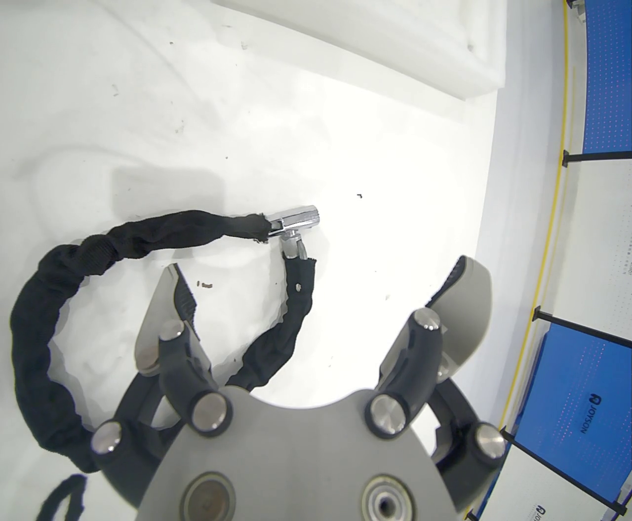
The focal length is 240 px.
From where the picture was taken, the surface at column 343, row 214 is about 9.2 in away.
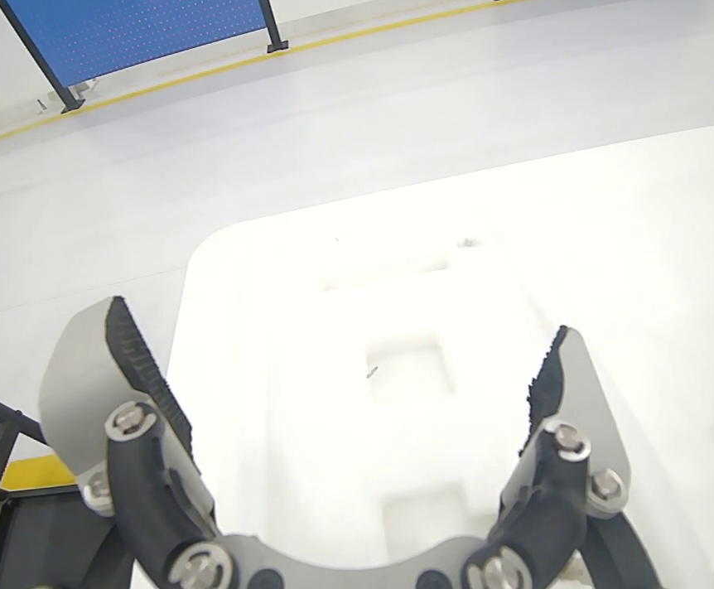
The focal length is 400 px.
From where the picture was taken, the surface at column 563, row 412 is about 3.5 in away.
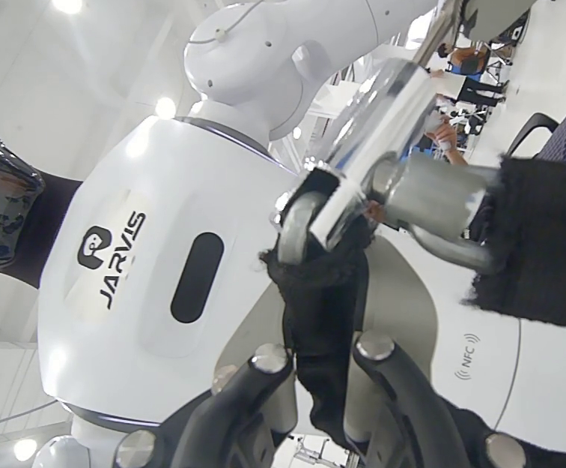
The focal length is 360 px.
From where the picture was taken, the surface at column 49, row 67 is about 136.7 in away.
